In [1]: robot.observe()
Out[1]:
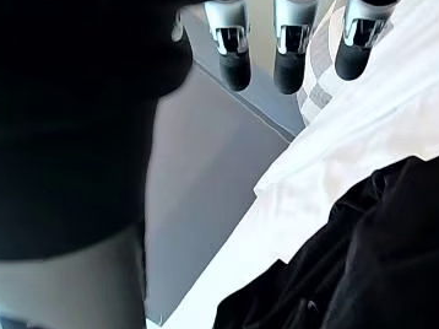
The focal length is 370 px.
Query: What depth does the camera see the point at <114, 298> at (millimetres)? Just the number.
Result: 73
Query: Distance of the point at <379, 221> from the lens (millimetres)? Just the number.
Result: 195
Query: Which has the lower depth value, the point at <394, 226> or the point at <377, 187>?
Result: point at <394, 226>
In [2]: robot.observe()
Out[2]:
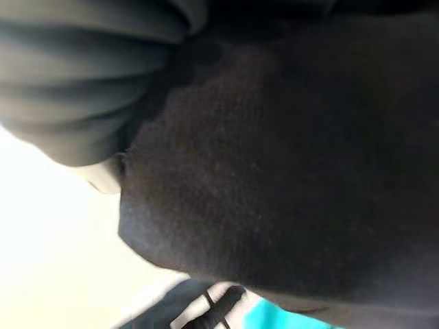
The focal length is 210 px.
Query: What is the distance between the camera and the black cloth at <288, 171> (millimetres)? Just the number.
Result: 55
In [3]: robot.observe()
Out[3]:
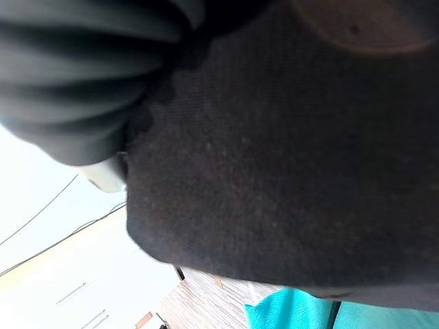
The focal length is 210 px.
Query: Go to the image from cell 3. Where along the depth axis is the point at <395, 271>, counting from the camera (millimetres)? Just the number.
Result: 54
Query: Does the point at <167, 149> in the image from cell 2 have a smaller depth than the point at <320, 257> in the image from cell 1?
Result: yes
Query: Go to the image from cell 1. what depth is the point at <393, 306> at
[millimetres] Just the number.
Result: 146
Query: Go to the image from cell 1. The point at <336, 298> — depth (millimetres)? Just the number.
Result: 171
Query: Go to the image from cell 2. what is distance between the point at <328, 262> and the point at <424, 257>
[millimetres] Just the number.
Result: 24
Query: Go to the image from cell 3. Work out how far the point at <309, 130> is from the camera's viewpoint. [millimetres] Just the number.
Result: 55
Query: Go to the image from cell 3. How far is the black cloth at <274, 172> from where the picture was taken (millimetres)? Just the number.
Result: 58
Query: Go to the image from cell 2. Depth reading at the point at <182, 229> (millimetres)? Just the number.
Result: 62
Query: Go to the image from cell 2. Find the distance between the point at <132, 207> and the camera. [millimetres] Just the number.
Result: 68
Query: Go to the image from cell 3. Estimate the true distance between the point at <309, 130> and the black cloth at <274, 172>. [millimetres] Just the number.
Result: 14
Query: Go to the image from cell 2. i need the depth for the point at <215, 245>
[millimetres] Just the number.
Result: 62
